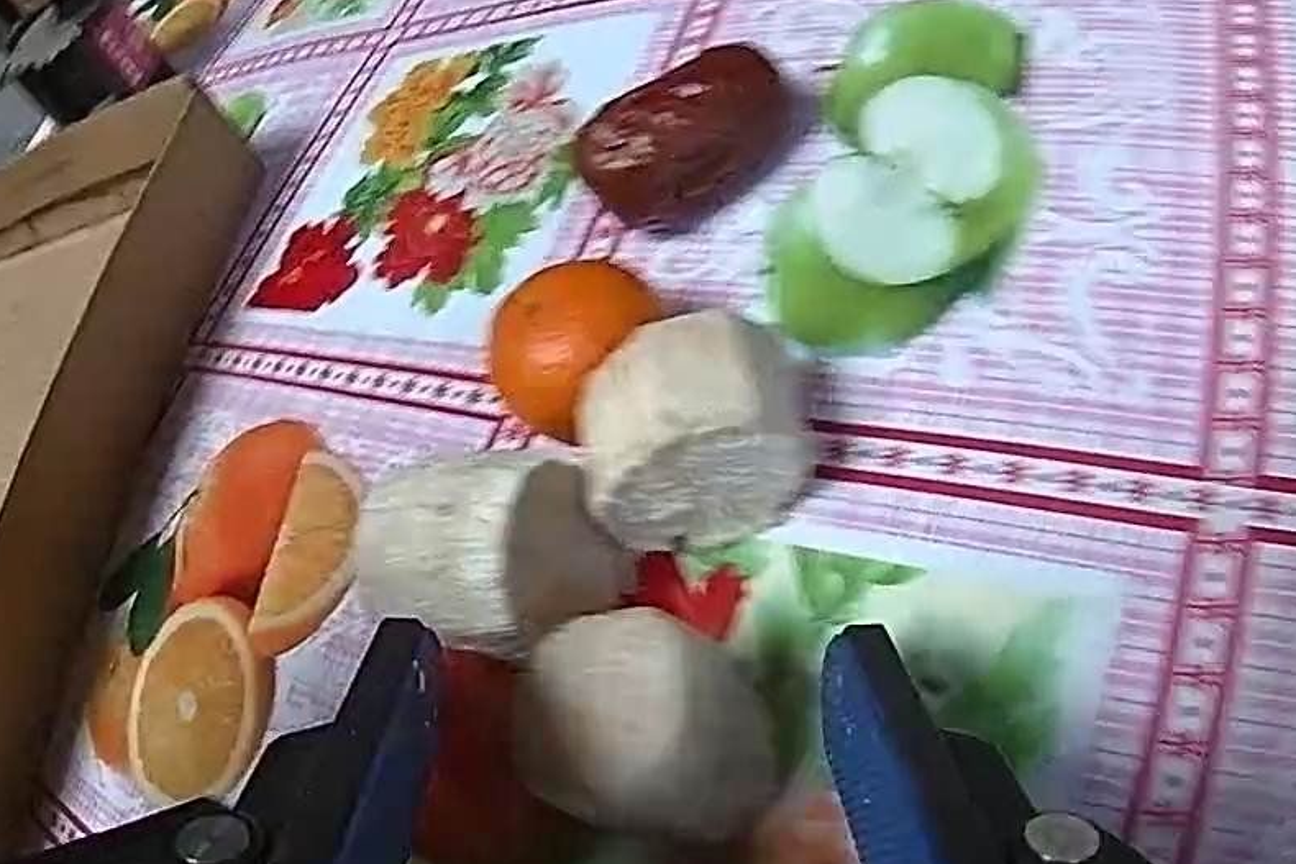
<question>Set the gripper width for the pale chunk: how wide is it? (in m) Round it.</question>
<answer>0.03</answer>
<question>How far is it from the tomato near (474,769) over to the pale chunk near (647,728)? (in m) Round it.</question>
<answer>0.05</answer>
<question>Identify the one closer to the camera: the dark bottle or the tomato.</question>
<answer>tomato</answer>
